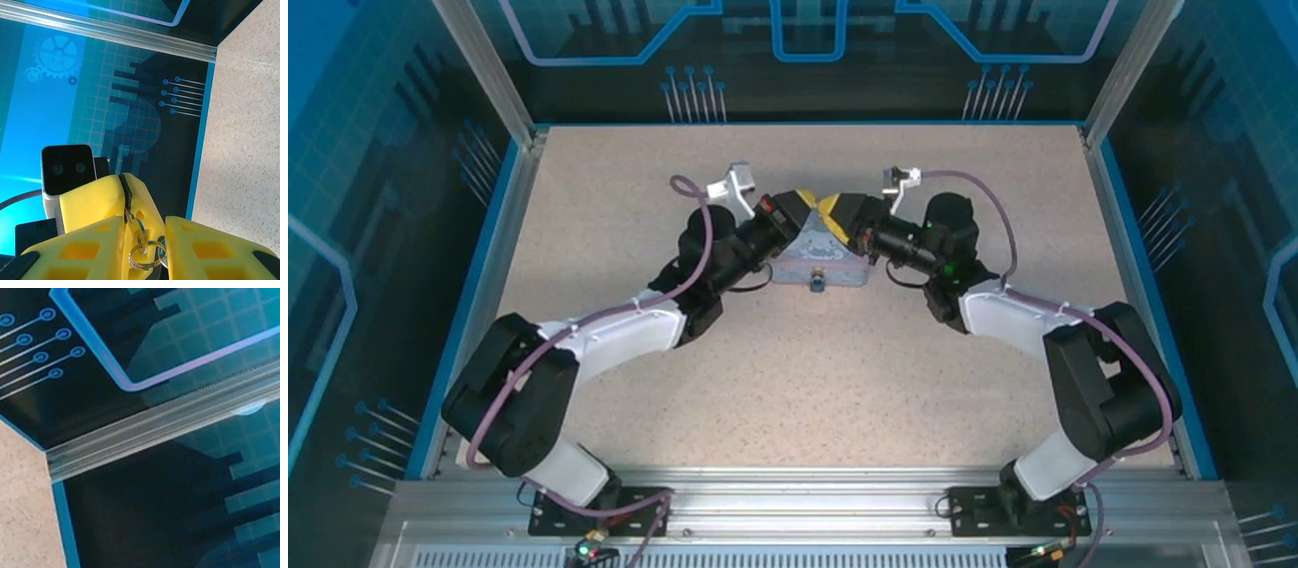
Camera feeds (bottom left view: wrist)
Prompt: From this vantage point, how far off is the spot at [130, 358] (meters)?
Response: 0.709m.

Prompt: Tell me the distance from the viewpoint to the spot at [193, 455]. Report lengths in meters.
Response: 0.796m.

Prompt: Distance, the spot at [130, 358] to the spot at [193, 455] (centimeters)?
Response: 17.6cm.

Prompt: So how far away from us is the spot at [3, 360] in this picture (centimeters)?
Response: 65.2cm.

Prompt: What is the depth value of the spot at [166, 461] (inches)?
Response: 31.7in.

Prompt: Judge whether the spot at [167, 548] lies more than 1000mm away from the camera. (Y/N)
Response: N.

